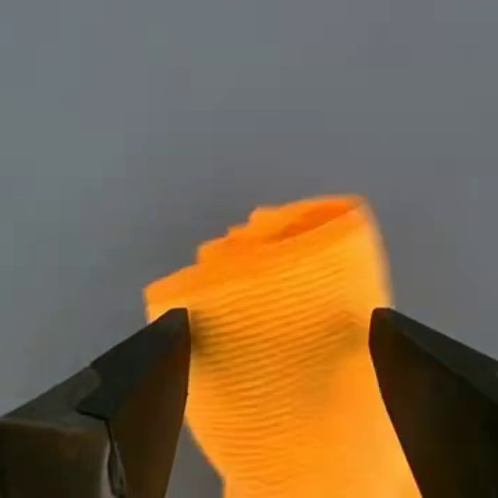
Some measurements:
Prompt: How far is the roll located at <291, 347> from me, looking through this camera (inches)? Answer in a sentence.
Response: It's about 4.1 in away.

